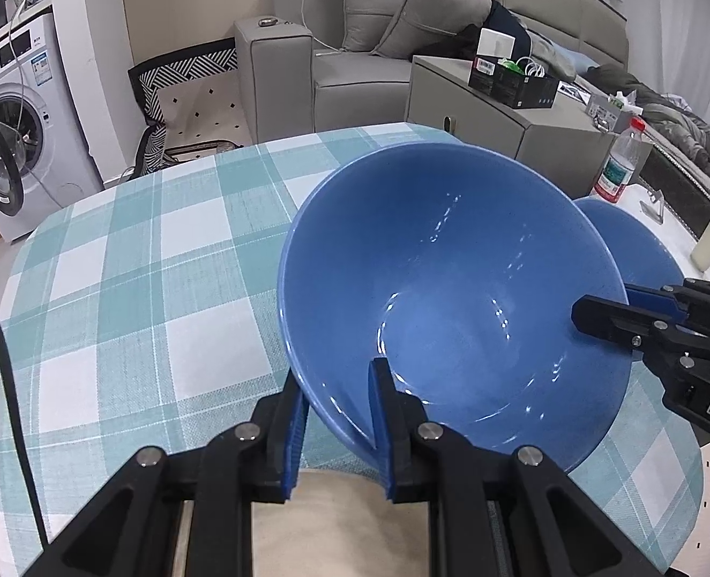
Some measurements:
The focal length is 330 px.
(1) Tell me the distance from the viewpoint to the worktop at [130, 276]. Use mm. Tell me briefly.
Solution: Close to 270 mm.
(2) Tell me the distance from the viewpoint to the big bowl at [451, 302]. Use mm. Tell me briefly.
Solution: Close to 200 mm.
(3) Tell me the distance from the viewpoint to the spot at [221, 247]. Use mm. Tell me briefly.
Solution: Close to 298 mm.
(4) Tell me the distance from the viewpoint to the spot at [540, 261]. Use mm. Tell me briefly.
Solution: Close to 175 mm.
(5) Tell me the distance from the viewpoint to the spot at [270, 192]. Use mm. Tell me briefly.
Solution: Close to 355 mm.
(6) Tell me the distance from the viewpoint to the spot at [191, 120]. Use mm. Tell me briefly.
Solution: Close to 1393 mm.
